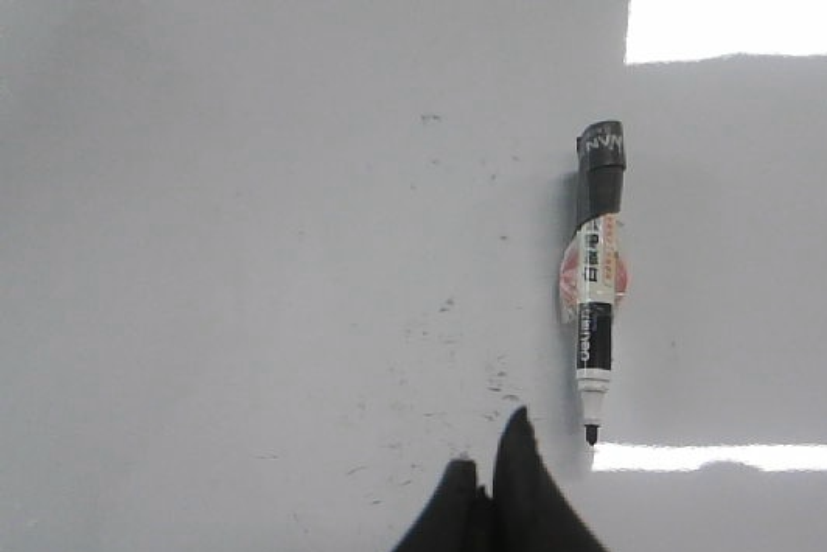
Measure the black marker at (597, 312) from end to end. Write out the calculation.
True span ≈ 13.8 cm
Endpoints: (595, 440), (601, 122)
Span in the image = sqrt((601 - 595)^2 + (440 - 122)^2) = 318 px
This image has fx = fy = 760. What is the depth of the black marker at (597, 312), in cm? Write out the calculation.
Depth = focal length * true span / span in the image = 760 * 13.8 / 318 = 33.0 cm
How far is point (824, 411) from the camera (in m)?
0.332
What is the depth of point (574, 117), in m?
0.370
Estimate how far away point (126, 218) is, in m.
0.374
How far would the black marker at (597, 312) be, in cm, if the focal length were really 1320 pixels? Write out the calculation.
Depth = focal length * true span / span in the image = 1320 * 13.8 / 318 = 57.3 cm
